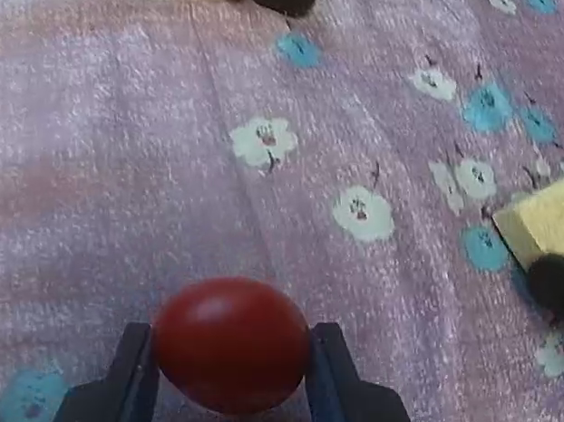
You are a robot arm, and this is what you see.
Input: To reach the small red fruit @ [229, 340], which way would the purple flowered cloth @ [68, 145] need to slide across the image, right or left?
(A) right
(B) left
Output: A
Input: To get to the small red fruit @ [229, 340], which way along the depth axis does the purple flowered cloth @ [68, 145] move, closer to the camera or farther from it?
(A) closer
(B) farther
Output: A
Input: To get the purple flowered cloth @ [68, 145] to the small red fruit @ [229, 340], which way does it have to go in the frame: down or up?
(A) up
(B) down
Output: B
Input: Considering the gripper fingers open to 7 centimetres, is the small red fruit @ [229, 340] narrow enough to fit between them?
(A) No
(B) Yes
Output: B
